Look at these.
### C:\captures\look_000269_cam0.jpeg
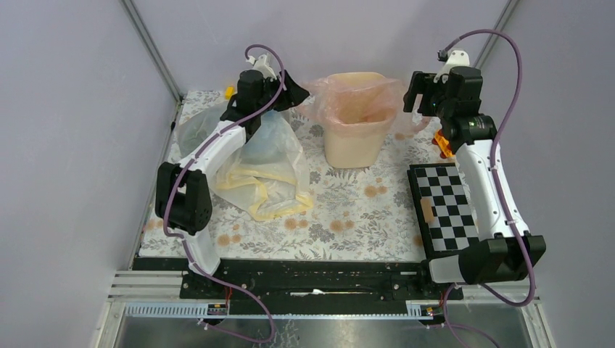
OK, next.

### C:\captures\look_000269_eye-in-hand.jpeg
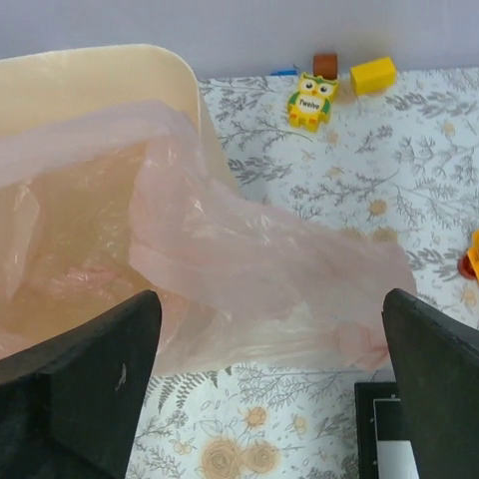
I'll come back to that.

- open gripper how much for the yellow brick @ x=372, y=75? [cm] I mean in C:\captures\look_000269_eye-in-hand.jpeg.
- 3.8 cm
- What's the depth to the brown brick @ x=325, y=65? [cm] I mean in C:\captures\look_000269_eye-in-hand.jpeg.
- 53.2 cm
